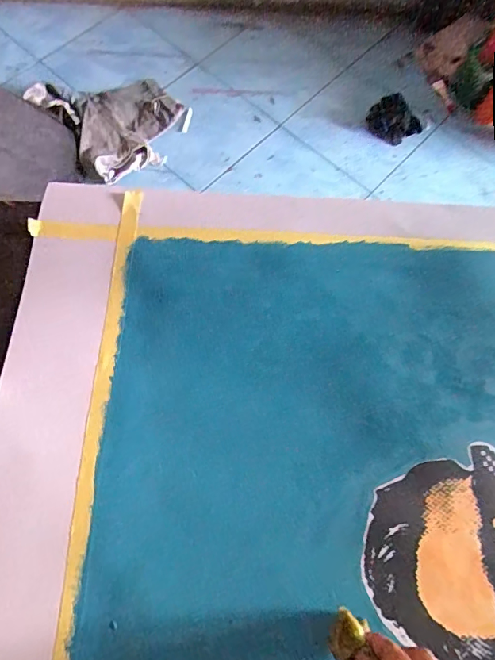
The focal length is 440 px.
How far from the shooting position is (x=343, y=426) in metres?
0.454

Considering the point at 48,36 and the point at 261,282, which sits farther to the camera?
the point at 48,36

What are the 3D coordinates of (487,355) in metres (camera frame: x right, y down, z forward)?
(0.259, 0.028, 0.477)

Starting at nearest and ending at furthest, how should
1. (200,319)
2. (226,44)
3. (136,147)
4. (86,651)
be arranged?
(86,651)
(200,319)
(136,147)
(226,44)

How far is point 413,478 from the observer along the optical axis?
44.0cm

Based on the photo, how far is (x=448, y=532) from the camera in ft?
1.400

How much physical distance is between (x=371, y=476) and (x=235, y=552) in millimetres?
152

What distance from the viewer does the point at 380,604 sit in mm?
405

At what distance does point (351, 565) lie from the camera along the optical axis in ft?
1.353

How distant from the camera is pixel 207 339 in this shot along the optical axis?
48.7 cm

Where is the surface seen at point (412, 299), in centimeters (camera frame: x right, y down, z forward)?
(18.4, -3.4, 49.4)

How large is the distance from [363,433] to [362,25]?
1.705 meters

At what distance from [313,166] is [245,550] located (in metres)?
1.224

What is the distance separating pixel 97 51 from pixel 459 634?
1.830 m

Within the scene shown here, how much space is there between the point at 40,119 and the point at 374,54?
1149 mm

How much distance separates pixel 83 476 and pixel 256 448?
0.171 m

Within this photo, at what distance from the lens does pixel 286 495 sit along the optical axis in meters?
0.441

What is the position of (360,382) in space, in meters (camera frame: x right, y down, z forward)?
(0.119, 0.056, 0.465)

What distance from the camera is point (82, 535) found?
0.411 m

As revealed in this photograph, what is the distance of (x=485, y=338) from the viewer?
1.581 feet

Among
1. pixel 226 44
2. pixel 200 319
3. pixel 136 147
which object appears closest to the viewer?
pixel 200 319

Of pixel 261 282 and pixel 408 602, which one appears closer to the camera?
pixel 408 602

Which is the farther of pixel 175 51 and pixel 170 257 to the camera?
pixel 175 51
